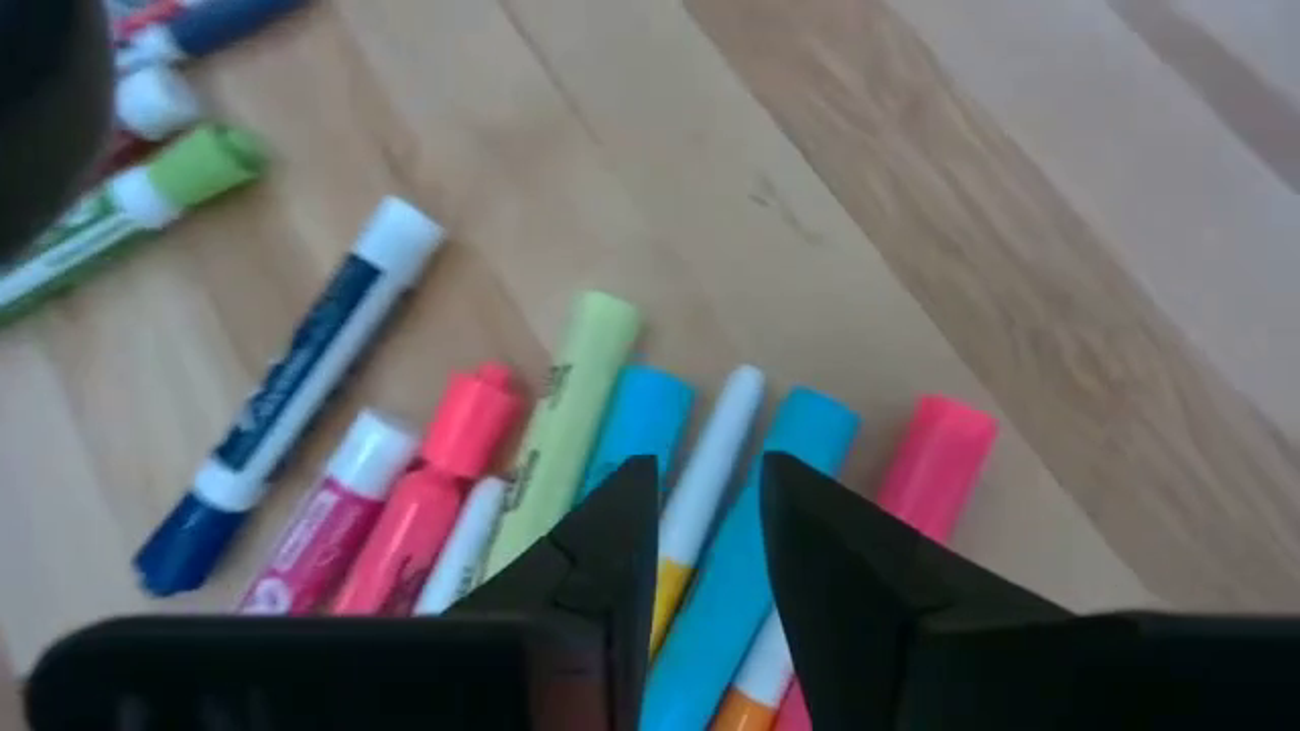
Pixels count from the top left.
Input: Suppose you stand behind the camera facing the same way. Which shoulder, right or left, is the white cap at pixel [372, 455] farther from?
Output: right
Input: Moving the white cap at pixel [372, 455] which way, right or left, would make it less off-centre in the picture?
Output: right
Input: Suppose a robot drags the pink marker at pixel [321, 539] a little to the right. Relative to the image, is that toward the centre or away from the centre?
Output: toward the centre
